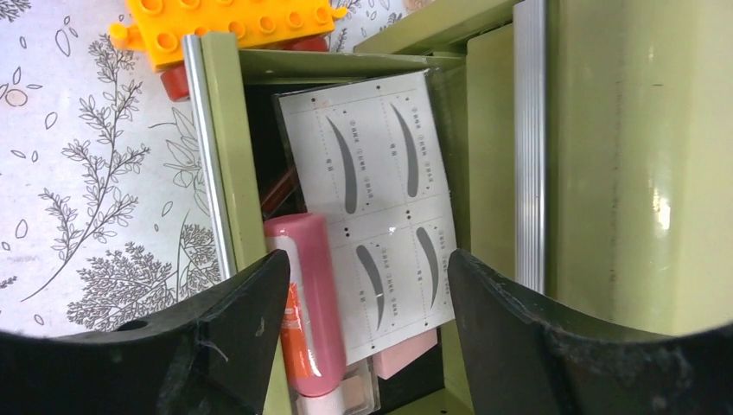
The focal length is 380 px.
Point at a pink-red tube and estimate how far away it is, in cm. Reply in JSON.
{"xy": [304, 303], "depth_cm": 16.7}
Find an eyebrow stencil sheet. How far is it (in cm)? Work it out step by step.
Pixel: (380, 216)
Endpoints: (352, 84), (397, 343)
Apparent span = sqrt((397 - 352)^2 + (343 - 84)^2) = 263 px
Actual span ≈ 15.1 cm
Distance = focal length * actual span / apparent span = 380 * 15.1 / 263 = 21.8 cm
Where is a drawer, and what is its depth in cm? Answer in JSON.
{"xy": [226, 155], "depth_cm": 14.6}
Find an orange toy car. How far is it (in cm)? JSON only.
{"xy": [233, 21], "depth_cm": 17.8}
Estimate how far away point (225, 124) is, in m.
0.143
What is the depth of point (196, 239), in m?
0.207
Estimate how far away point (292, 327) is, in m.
0.166
